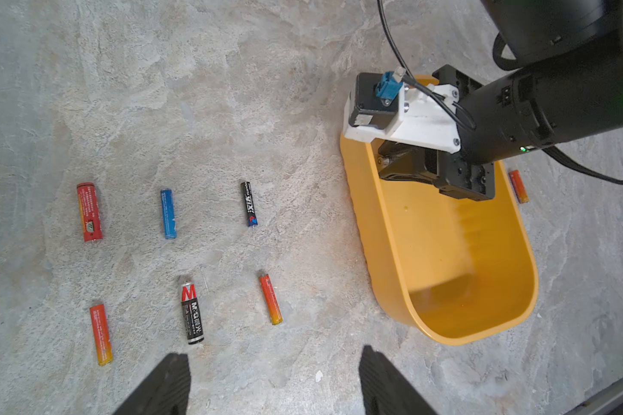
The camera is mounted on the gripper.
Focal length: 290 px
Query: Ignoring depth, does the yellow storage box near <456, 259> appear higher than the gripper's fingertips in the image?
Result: Yes.
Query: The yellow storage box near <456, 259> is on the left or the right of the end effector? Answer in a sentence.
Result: To center on the yellow storage box near <456, 259>, the arm must translate right.
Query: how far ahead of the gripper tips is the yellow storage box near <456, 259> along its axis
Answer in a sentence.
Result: To be level with the yellow storage box near <456, 259>, the gripper must still advance 0.208 meters.
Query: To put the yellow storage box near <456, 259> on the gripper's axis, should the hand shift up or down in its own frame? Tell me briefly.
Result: Shift down.
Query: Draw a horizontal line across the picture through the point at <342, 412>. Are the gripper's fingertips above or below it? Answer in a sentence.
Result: The gripper's fingertips appear above the point at <342, 412> in the picture.
